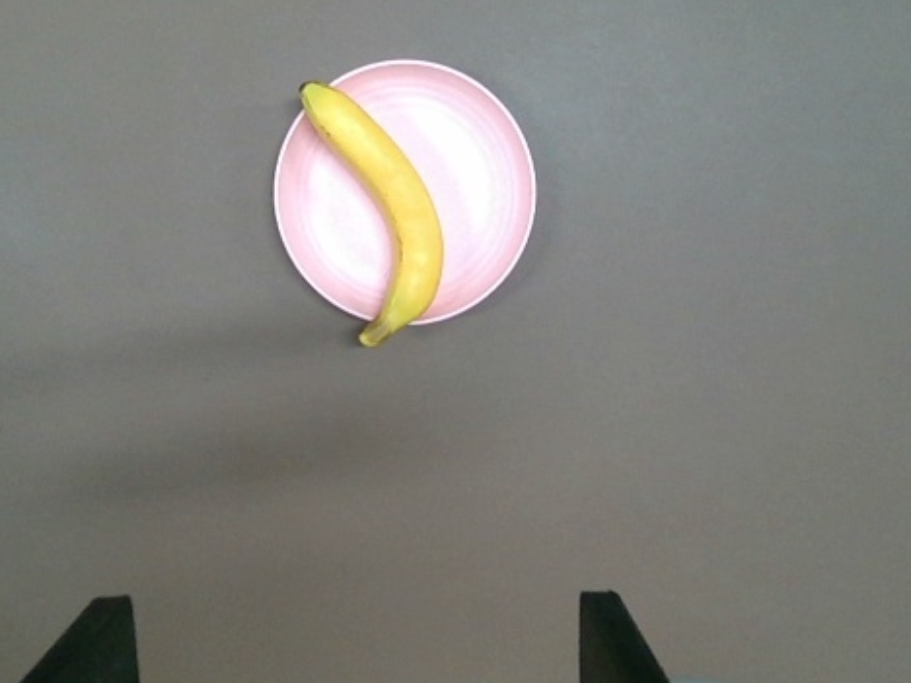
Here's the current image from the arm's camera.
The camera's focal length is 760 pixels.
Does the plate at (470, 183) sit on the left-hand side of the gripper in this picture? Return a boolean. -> False
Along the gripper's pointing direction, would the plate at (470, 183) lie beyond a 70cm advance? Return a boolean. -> False
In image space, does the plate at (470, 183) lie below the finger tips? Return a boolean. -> False
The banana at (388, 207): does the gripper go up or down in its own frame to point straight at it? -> up
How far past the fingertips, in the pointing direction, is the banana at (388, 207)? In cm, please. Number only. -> 39.5
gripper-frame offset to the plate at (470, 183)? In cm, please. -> 6.2 right; 12.4 up; 42.7 forward
